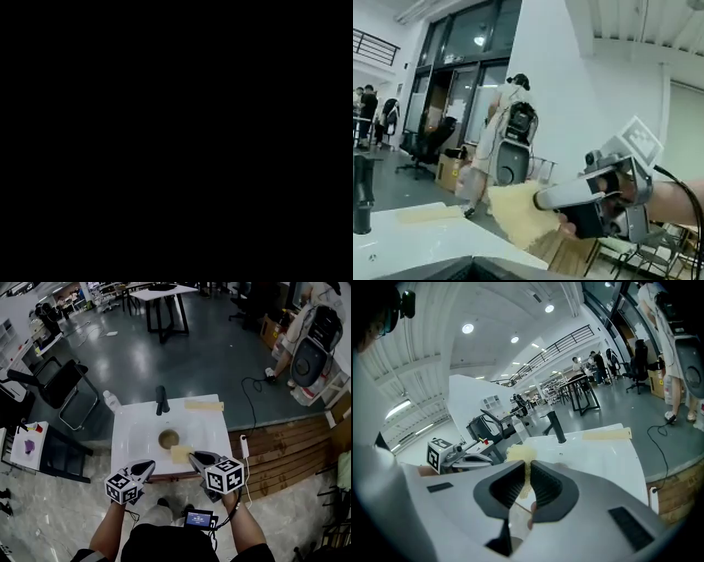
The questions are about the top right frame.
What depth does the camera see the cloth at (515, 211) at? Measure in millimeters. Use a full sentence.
From where the picture was taken, the cloth at (515, 211) is about 192 mm away.
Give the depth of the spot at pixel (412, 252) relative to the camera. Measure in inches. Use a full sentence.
The spot at pixel (412, 252) has a depth from the camera of 10.3 in.
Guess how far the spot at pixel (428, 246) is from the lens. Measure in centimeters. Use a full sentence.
Measured from the camera, the spot at pixel (428, 246) is 29.9 cm away.
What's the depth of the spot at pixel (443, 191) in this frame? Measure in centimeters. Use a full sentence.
The camera is separated from the spot at pixel (443, 191) by 205.0 cm.
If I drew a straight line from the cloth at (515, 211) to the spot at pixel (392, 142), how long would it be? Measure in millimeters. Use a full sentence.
The segment joining the cloth at (515, 211) and the spot at pixel (392, 142) has a length of 5384 mm.
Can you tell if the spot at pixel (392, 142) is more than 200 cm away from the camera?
yes
